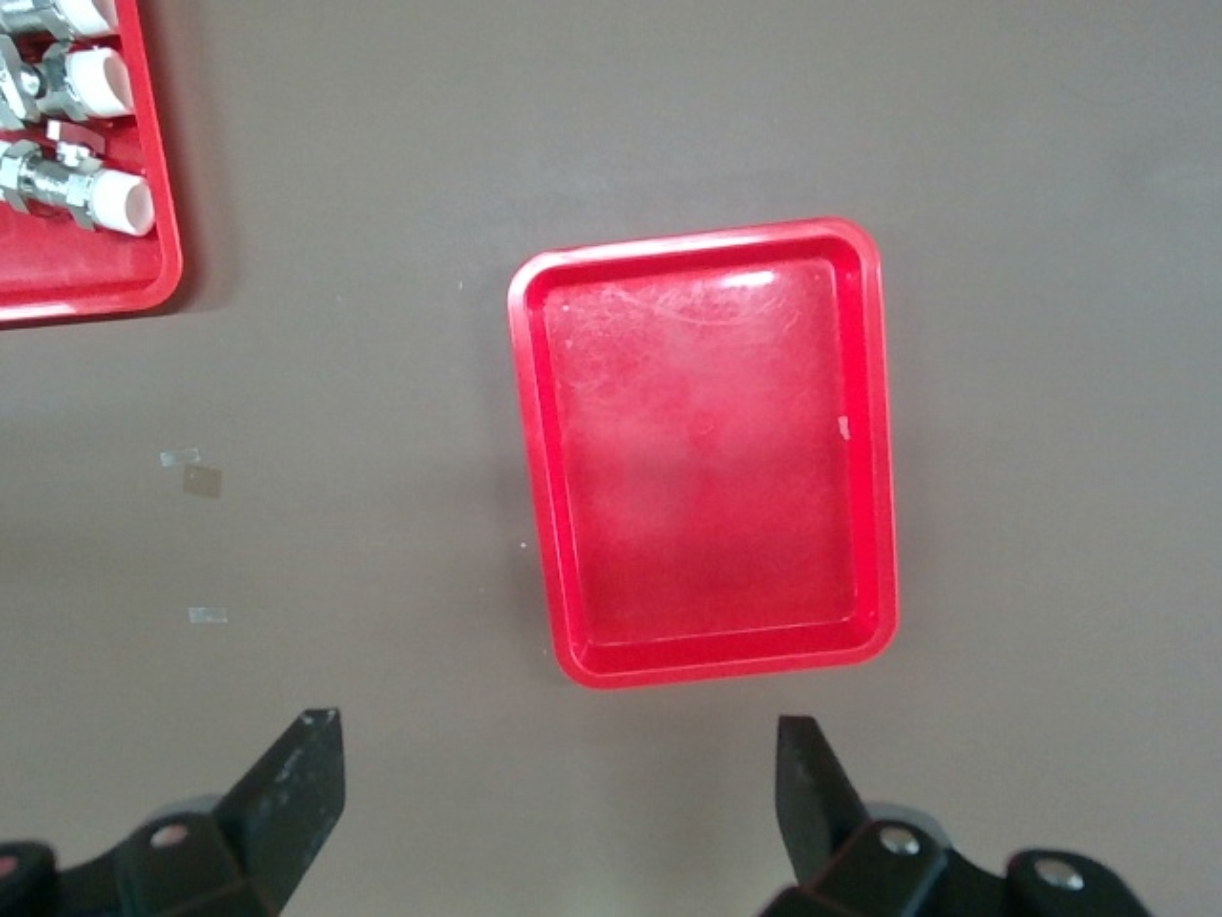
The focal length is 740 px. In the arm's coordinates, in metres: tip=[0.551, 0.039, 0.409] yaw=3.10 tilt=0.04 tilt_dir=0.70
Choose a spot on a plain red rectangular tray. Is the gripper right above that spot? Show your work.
Plain red rectangular tray: pixel (701, 373)
Spot straight below the gripper: (612, 462)
Gap right in the picture ≈ 0.067 m
Gap up in the picture ≈ 0.067 m
Picture right, in the arm's axes = (cos(yaw), sin(yaw)) = (cos(3.10), sin(3.10)) = (-0.999, 0.042)
Picture up, in the arm's axes = (-sin(yaw), cos(yaw)) = (-0.042, -0.999)
Move = gap right × picture right + gap up × picture up = 0.067 × (-0.999, 0.042) + 0.067 × (-0.042, -0.999) = (-0.070, -0.064) m
New position = tip + move = (0.551, 0.039) + (-0.070, -0.064) = (0.481, -0.025) m
Length of the move = √((-0.070)² + (-0.064)²) = 0.095 m
Lined up (within 0.02 m)? 0.095 ≥ 0.02, so no
